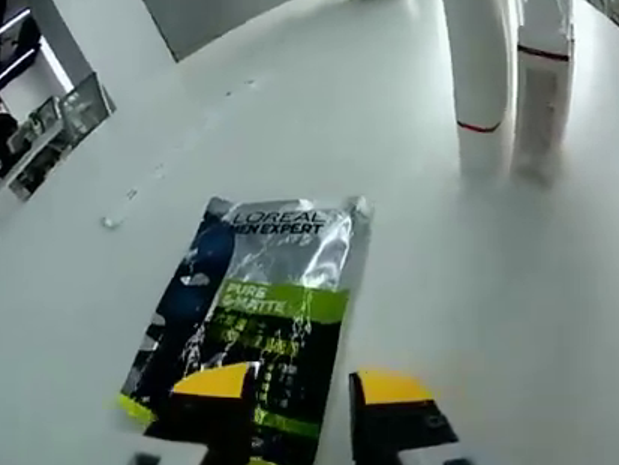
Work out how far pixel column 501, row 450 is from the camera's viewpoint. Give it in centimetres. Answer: 8.2 cm or so.
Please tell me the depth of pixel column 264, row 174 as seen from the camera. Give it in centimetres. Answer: The camera is 24.1 cm from pixel column 264, row 174.
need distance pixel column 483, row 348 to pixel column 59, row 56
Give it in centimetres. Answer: Around 323.2 cm.
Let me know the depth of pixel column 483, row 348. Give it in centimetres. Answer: Somewhere near 11.2 cm.
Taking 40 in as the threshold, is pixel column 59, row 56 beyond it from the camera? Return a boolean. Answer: True
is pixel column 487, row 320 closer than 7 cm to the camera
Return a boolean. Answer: False
